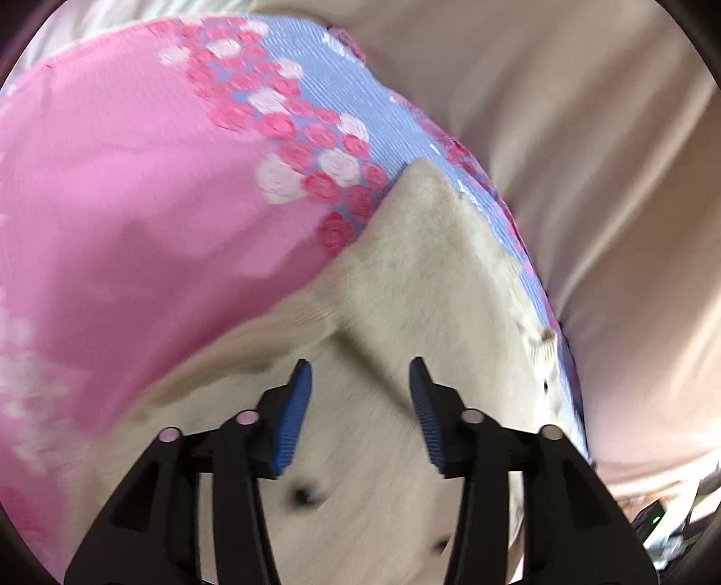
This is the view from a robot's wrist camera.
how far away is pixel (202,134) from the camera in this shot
13.5 cm
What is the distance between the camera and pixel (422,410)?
9.4 cm
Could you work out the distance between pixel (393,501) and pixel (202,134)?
26.2 cm
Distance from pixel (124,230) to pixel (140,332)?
5.2 cm
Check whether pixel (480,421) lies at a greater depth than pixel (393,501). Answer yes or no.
no
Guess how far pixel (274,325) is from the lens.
12.1 cm
